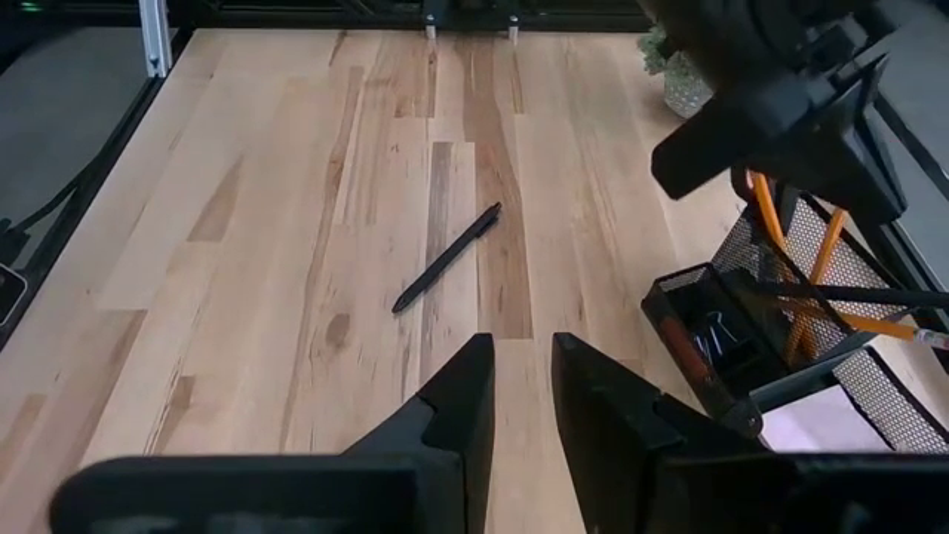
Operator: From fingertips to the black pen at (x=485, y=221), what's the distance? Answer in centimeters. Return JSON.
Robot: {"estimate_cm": 33}
